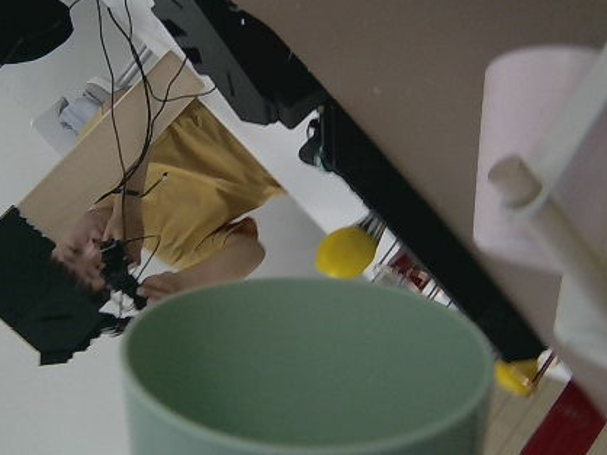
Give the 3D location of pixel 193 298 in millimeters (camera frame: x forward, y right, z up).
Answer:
(177, -29, -19)

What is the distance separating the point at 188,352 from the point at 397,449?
2.26 inches

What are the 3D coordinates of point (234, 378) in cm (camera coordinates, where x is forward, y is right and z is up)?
(17.9, -1.8, -3.9)

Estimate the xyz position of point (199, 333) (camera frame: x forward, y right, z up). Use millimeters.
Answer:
(175, -27, -27)

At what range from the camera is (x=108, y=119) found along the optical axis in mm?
1164

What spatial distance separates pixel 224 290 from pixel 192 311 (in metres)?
0.01

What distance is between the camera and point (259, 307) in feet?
0.60

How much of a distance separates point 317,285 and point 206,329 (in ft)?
0.11

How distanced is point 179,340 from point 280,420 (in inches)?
1.41

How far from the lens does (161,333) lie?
168 mm

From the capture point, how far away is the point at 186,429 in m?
0.14

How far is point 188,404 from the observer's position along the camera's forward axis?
6.67 inches

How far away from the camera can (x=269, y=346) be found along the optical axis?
18.3 cm

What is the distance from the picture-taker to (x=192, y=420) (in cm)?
16.9

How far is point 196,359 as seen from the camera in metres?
0.17

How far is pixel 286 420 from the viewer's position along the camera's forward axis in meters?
0.18
